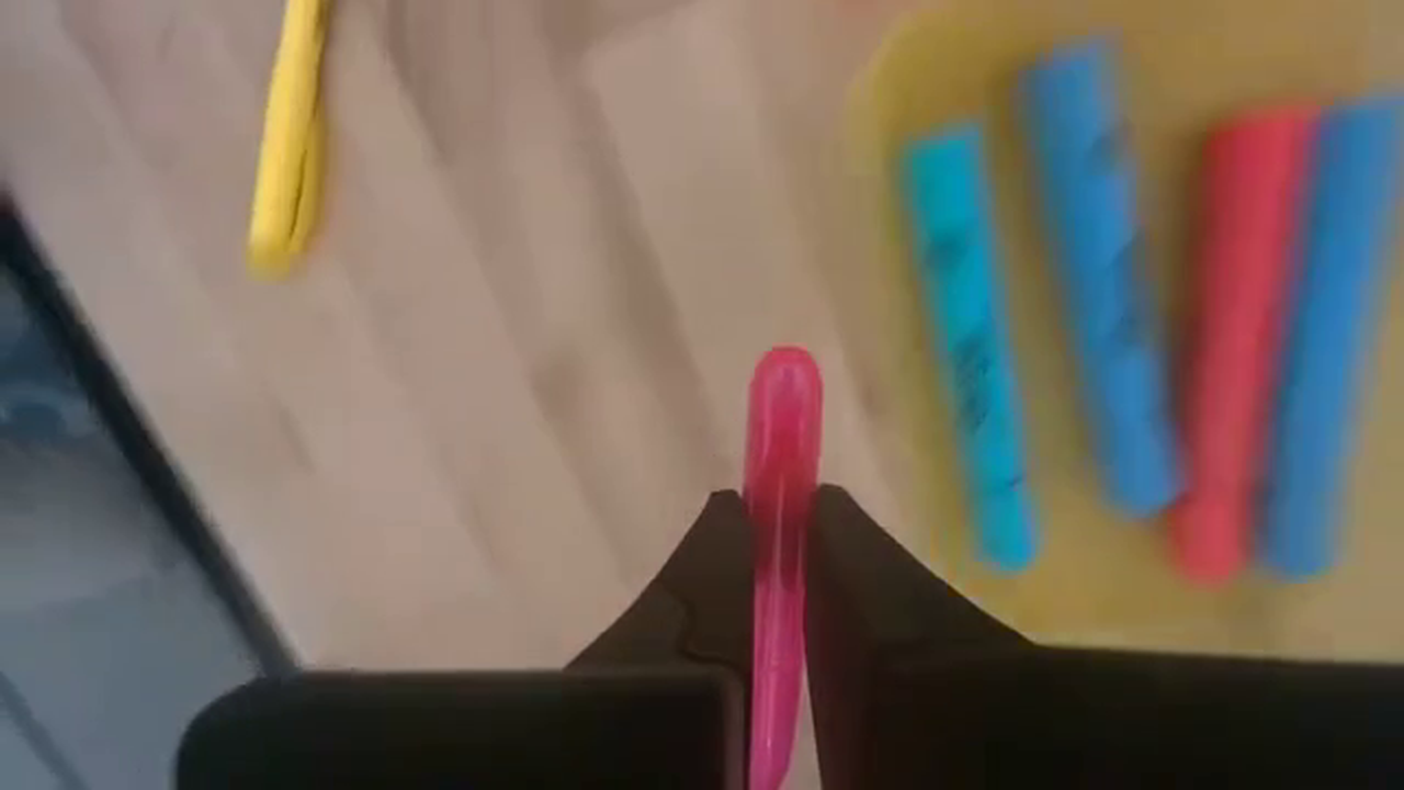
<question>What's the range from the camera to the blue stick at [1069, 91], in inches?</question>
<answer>6.4 in</answer>
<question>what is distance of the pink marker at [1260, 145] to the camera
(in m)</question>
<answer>0.158 m</answer>
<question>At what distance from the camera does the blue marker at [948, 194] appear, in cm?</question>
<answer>17.1 cm</answer>
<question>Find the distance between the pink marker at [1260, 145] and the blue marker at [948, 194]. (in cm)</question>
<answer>6.7 cm</answer>
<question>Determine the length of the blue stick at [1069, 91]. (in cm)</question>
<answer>11.8 cm</answer>
